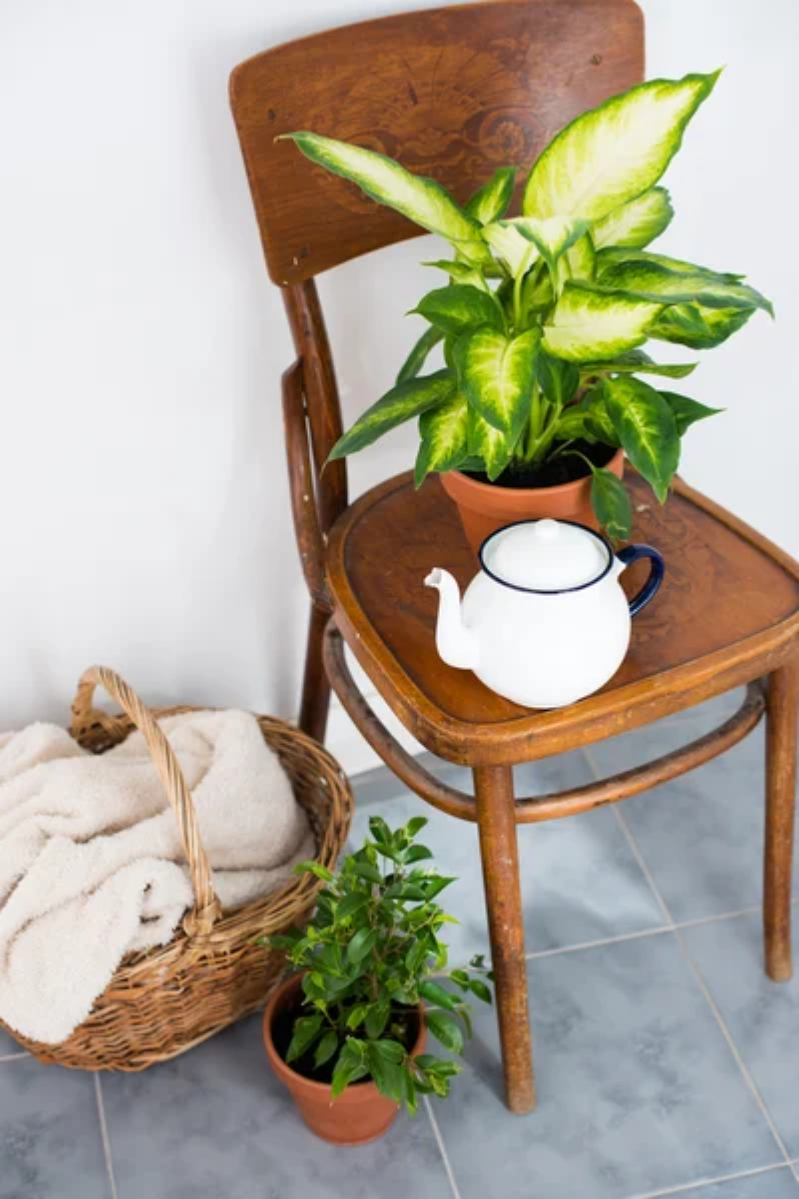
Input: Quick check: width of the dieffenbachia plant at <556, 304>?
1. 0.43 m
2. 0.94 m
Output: 1
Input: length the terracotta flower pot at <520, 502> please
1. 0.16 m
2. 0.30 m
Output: 1
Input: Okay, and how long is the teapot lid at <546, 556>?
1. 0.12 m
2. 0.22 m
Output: 1
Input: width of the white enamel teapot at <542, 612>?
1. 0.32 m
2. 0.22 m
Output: 2
